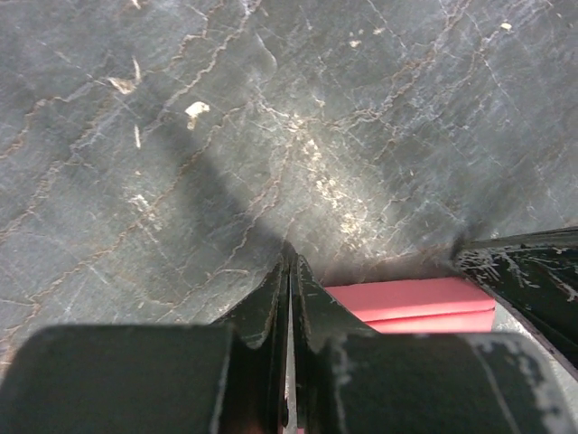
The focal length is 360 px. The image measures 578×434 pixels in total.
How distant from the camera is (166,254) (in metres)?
0.140

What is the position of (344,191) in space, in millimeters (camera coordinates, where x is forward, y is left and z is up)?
(149, -21, 11)

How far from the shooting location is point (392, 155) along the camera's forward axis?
0.150m

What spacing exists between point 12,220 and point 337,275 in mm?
127

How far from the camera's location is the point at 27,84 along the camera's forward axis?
0.114m

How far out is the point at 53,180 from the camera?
0.123 m

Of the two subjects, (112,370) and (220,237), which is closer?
(112,370)

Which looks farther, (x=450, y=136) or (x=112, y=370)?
(x=450, y=136)

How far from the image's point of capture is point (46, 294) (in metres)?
0.134

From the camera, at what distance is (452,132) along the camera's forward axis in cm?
15.3

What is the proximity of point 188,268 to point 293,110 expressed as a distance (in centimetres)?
7.5

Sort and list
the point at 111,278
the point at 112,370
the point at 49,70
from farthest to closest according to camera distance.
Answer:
the point at 111,278, the point at 49,70, the point at 112,370

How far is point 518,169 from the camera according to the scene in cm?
16.6

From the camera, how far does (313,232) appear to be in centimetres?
15.2

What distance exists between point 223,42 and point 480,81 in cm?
10.7

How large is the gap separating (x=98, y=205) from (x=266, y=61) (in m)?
0.081

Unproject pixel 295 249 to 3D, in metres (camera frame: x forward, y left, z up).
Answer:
(0.152, 0.000, -0.013)

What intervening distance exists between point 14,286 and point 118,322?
0.039m

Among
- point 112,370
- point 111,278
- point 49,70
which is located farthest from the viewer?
point 111,278

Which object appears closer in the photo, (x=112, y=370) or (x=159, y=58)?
(x=112, y=370)

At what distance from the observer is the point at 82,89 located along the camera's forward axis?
4.63 inches

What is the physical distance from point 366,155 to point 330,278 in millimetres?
56

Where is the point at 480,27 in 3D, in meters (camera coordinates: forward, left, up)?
(0.143, -0.075, 0.077)
